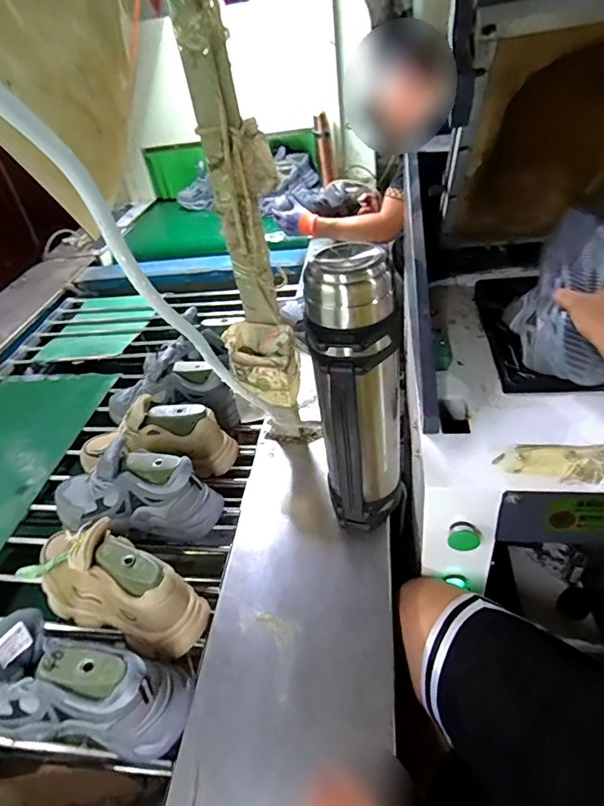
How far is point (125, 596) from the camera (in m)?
0.602
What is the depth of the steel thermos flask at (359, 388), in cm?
61.0
